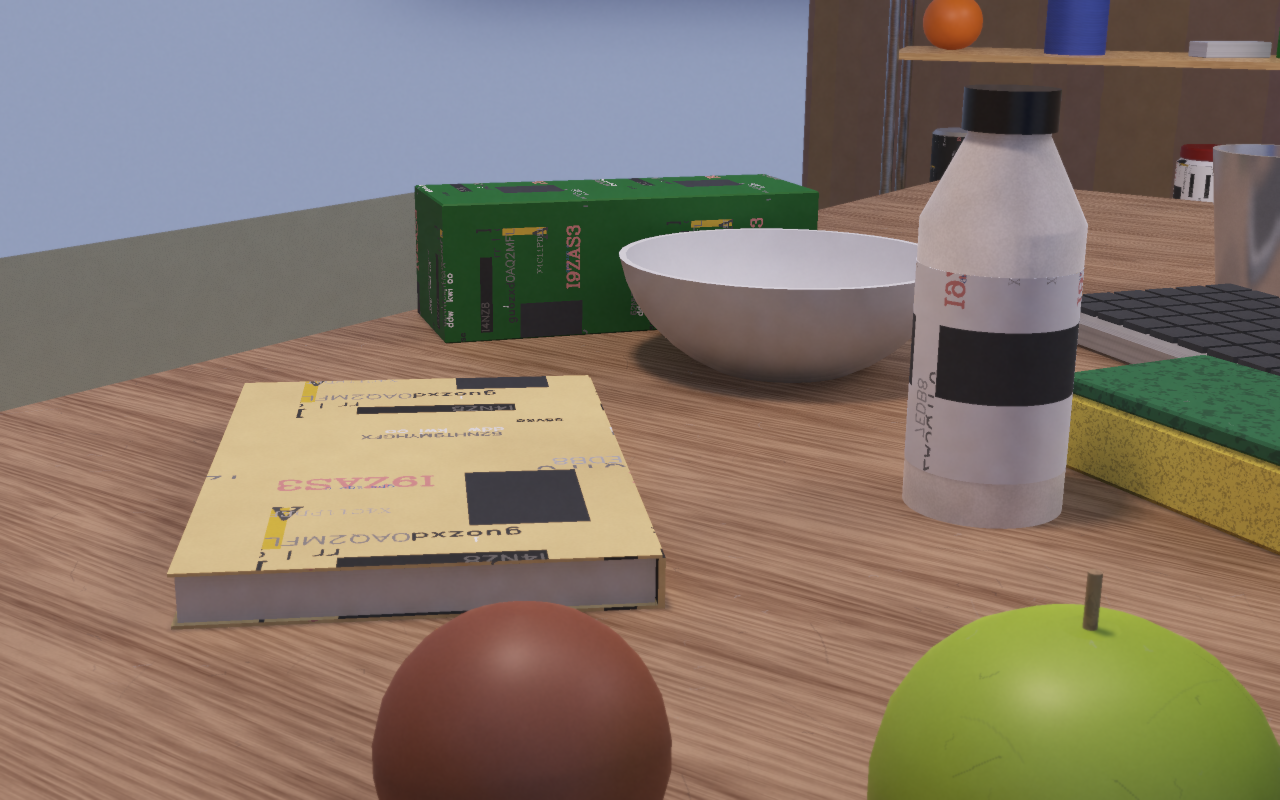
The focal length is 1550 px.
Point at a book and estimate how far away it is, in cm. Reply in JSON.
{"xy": [414, 505], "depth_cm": 46.4}
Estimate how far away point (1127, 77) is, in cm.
445.8
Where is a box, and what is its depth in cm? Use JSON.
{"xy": [569, 247], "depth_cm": 73.5}
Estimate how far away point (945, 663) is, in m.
0.265
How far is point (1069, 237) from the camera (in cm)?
47.7
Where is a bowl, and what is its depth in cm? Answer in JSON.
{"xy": [776, 316], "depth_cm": 62.3}
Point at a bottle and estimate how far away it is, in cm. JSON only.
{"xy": [996, 319], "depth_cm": 47.9}
